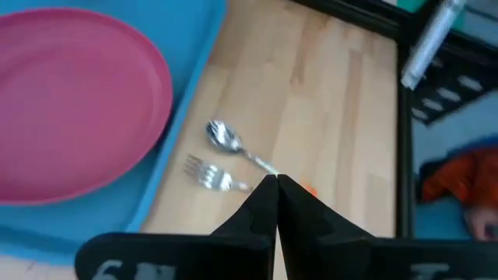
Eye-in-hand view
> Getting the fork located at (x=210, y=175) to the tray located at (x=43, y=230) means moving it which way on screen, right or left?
left
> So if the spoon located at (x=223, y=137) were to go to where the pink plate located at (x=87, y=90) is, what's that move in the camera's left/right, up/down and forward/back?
left by 18.0 centimeters, then up by 6.2 centimeters, then back by 0.7 centimeters
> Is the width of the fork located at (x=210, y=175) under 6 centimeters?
yes
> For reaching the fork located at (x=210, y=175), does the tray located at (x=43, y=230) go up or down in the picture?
up
